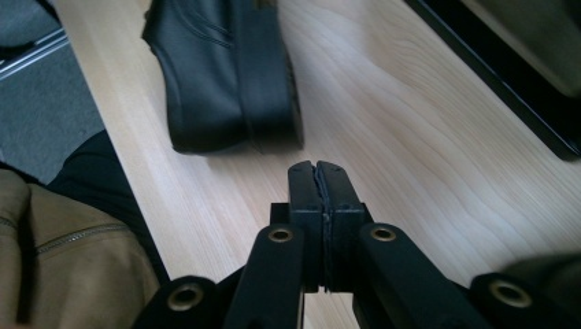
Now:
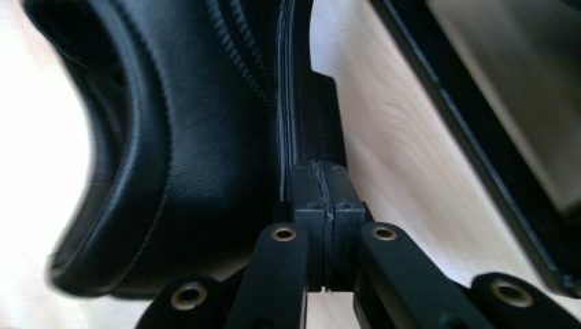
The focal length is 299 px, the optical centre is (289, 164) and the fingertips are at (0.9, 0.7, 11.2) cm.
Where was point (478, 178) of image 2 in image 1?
[485, 82]
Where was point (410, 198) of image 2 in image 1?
[424, 101]
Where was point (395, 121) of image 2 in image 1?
[405, 50]
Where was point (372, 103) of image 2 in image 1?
[385, 40]
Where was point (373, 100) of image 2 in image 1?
[386, 38]
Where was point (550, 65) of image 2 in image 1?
out of view
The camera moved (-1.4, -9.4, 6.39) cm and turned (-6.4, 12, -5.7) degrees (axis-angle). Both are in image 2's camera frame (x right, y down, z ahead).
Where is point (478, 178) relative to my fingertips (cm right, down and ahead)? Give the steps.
Match in image 1: (485, 82)
Lens distortion: small
With the camera's turn undone = (485, 82) rotated by (6.4, -12, 5.7) degrees = (418, 72)
Shift in y = 72 − 178 = -106 px
Pixels from centre = 72 − 164 = -92 px
Depth = (focal length × move down − pixels from centre × move ahead) / shift = (299 × (-9.4) − (-92) × 6.39) / (-106) = (-2810.6 − (-587.88)) / (-106) = -2222.72 / (-106) = 21.0 cm
Right of the camera = (x − centre x) × depth / focal length = (478 − 289) × 21.0 / 299 = 13.3 cm
Down from the camera = (y − centre y) × depth / focal length = (178 − 164) × 21.0 / 299 = 1.0 cm
Offset = (right, down, depth) − fingertips = (13.3, 1.0, 21.0) − (0.9, 0.7, 11.2) = (12.4, 0.3, 9.8) cm
Between the fingers? no
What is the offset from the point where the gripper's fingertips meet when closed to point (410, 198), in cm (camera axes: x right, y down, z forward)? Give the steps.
Match in image 1: (424, 101)
Lens distortion: small
With the camera's turn undone = (424, 101) rotated by (6.4, -12, 5.7) degrees = (364, 81)
Shift in y = 81 − 198 = -117 px
Pixels from centre = 81 − 164 = -83 px
Depth = (focal length × move down − pixels from centre × move ahead) / shift = (299 × (-9.4) − (-83) × 6.39) / (-117) = (-2810.6 − (-530.37)) / (-117) = -2280.23 / (-117) = 19.5 cm
Right of the camera = (x − centre x) × depth / focal length = (410 − 289) × 19.5 / 299 = 7.9 cm
Down from the camera = (y − centre y) × depth / focal length = (198 − 164) × 19.5 / 299 = 2.2 cm
Offset = (right, down, depth) − fingertips = (7.9, 2.2, 19.5) − (0.9, 0.7, 11.2) = (7.0, 1.5, 8.3) cm
Between the fingers? no
